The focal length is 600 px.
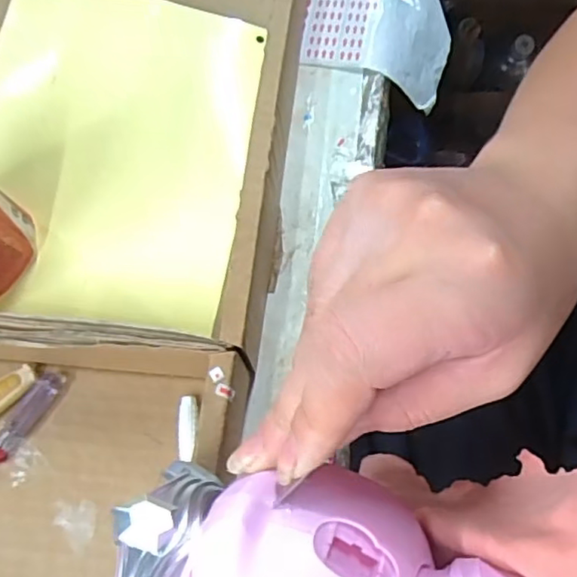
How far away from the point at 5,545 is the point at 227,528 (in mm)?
191

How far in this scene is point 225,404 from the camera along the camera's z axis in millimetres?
264

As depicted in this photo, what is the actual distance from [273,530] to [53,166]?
0.28 m

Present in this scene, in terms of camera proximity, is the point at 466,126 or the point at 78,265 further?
the point at 466,126

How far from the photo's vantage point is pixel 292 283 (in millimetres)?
341

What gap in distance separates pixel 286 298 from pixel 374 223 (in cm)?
17.1

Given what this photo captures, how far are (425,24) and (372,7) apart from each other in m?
0.04

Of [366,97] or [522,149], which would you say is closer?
[522,149]

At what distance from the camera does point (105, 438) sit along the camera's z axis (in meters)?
0.31

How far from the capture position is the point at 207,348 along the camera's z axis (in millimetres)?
273

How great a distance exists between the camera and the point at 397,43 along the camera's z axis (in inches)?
15.83

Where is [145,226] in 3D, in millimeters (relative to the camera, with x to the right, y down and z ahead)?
(-80, -34, 349)

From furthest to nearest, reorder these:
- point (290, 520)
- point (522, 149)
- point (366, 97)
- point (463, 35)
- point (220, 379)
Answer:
point (463, 35)
point (366, 97)
point (220, 379)
point (522, 149)
point (290, 520)

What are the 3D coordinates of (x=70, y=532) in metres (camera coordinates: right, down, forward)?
(-0.106, 0.120, 0.297)

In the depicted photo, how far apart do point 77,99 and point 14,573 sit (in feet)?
0.85

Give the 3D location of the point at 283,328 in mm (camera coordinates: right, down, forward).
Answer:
(-2, 23, 333)

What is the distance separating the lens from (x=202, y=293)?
1.116ft

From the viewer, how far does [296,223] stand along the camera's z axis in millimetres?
355

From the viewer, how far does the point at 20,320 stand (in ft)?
0.94

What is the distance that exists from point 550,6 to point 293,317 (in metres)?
0.70

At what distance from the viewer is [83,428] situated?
0.32 meters

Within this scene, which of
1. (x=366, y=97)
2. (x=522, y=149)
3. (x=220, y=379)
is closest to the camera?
(x=522, y=149)

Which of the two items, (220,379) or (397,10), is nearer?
(220,379)
